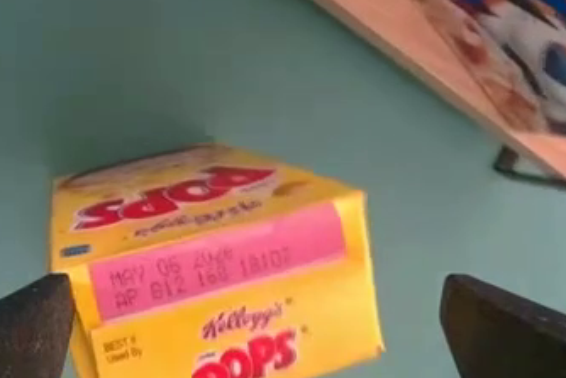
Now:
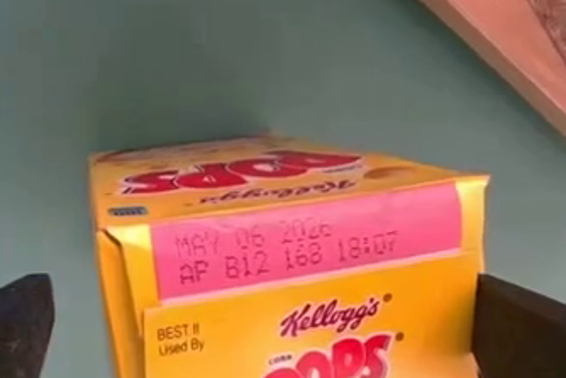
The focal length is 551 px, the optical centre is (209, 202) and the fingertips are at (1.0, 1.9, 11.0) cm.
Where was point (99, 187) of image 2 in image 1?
[56, 221]
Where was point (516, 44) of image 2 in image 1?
[410, 41]
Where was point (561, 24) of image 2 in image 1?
[446, 24]
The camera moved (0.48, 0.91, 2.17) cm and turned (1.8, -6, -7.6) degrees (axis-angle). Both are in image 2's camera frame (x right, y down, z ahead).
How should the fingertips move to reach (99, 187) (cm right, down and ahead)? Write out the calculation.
In image 1: (56, 221)
Lens distortion: small
With the camera's turn undone = (56, 221) rotated by (-1.8, 6, 7.6) degrees = (114, 221)
Disparity in y = 221 - 187 = 34 px
Pixels from centre = 221 - 202 = 19 px
Depth = (focal length * move down - pixels from centre * move ahead) / disparity = (551 * 0.91 - 19 * 2.17) / 34 = (501.41 - 41.23) / 34 = 460.18 / 34 = 13.5 cm
Right of the camera = (x - centre x) * depth / focal length = (99 - 209) * 13.5 / 551 = -2.7 cm
Down from the camera = (y - centre y) * depth / focal length = (187 - 202) * 13.5 / 551 = -0.4 cm
Offset = (right, down, depth) - fingertips = (-2.7, -0.4, 13.5) - (1.0, 1.9, 11.0) = (-3.7, -2.3, 2.5) cm
Between the fingers? no
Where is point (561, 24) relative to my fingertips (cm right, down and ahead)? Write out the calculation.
In image 1: (446, 24)
Lens distortion: small
With the camera's turn undone = (446, 24) rotated by (-1.8, 6, 7.6) degrees = (537, 72)
Disparity in y = 72 - 24 = 48 px
Pixels from centre = 72 - 202 = -130 px
Depth = (focal length * move down - pixels from centre * move ahead) / disparity = (551 * 0.91 - (-130) * 2.17) / 48 = (501.41 - (-282.1)) / 48 = 783.51 / 48 = 16.3 cm
Right of the camera ~ 10.6 cm
Down from the camera ~ -5.3 cm
Offset = (right, down, depth) - fingertips = (10.6, -5.3, 16.3) - (1.0, 1.9, 11.0) = (9.6, -7.2, 5.3) cm
Between the fingers? no
